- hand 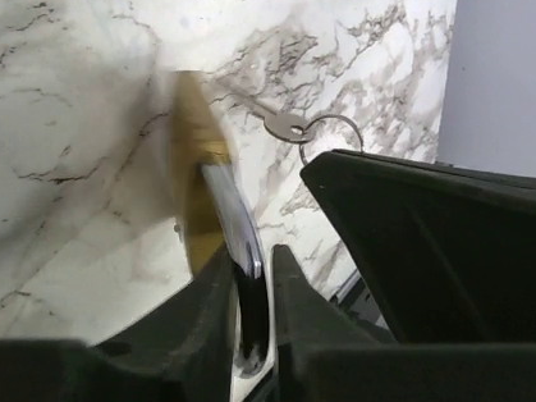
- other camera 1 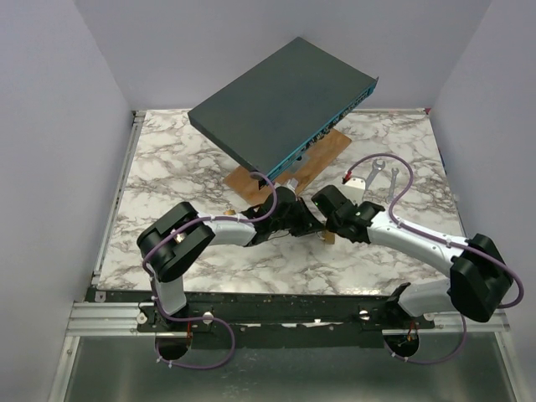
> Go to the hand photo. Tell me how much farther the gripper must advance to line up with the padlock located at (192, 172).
2.3 centimetres along the approach axis.
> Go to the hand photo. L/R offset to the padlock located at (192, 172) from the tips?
Close to 2.1 centimetres to the left.
